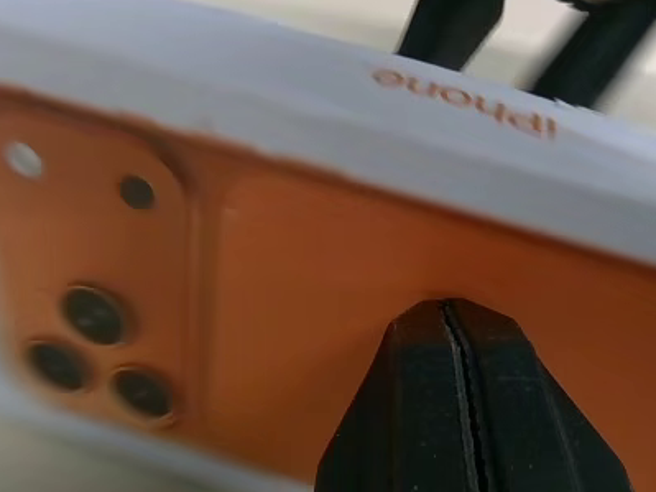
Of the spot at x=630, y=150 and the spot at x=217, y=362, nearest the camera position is the spot at x=630, y=150.
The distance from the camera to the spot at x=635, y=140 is 9.4 centimeters.
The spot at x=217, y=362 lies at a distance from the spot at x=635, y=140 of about 7.6 centimeters.
